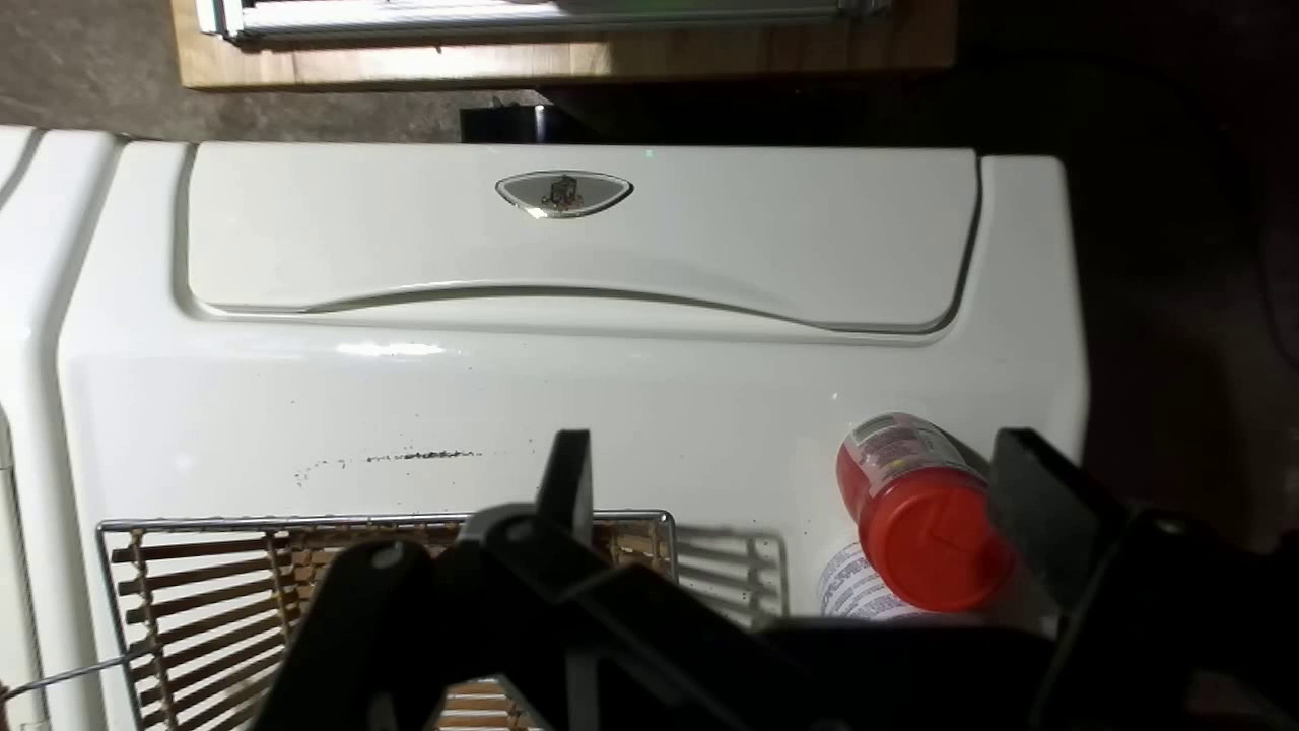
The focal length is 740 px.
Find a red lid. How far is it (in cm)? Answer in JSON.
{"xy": [940, 556], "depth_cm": 36.4}
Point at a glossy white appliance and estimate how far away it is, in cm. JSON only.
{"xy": [362, 311], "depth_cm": 52.1}
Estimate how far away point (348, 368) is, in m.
0.525
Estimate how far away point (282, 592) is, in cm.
54.0
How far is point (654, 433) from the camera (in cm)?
51.3
